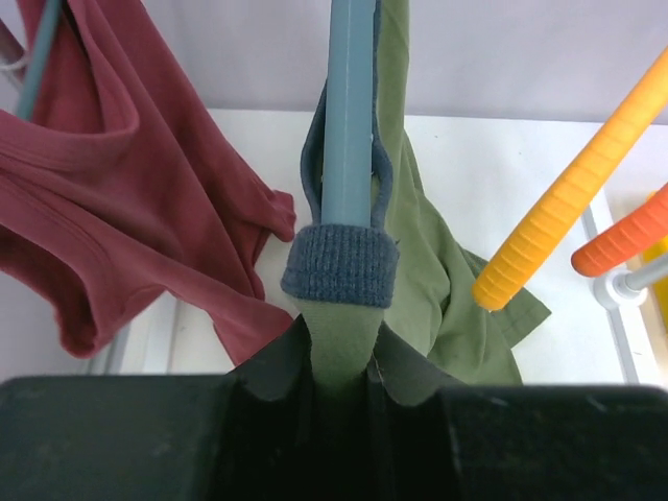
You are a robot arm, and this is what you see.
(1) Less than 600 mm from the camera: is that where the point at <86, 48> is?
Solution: Yes
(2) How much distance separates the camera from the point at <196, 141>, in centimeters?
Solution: 41.3 cm or so.
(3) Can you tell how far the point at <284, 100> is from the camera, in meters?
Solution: 0.705 m.
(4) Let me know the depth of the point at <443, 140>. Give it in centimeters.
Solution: Roughly 68.8 cm.
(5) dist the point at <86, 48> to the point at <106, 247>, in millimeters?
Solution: Estimated: 128 mm.
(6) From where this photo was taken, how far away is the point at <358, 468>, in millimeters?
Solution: Maybe 90 mm.
